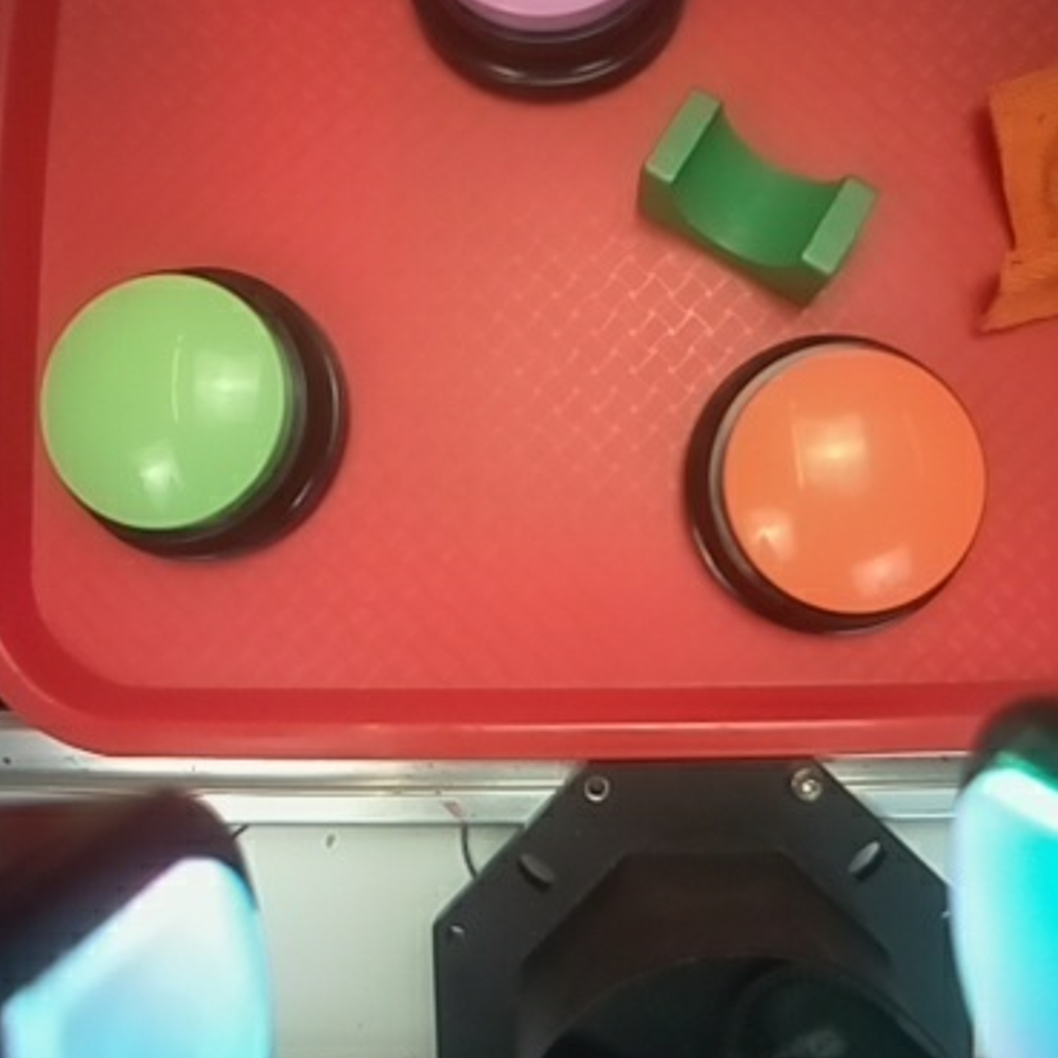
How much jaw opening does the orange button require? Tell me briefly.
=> About 0.071 m across.
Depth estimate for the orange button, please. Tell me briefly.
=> Maybe 0.250 m.
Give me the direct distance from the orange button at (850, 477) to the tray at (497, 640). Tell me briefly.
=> About 0.112 m.
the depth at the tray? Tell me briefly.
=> Looks like 0.281 m.
